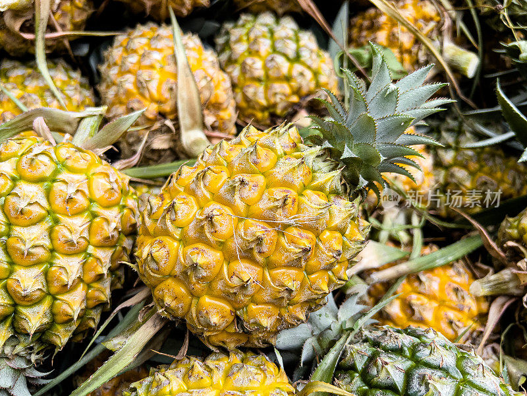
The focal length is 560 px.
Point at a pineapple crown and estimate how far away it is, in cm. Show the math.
Pixel: (377, 123)
Opposite edges: (342, 176), (428, 65)
Span in pixels = √((428 - 342)² + (176 - 65)²) = 140 px
Physical span ≈ 8.8 cm
Depth = focal length × physical span / span in pixels = 560 × 8.8 / 140 = 35.2 cm
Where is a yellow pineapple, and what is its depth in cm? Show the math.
Pixel: (273, 217)
Opposite edges: (162, 312), (428, 69)
Span in pixels = √((428 - 162)² + (312 - 69)²) = 360 px
Physical span ≈ 20.5 cm
Depth = focal length × physical span / span in pixels = 560 × 20.5 / 360 = 31.9 cm
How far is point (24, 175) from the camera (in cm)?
32.3
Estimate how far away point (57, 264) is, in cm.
32.0
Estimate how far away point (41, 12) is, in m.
0.39
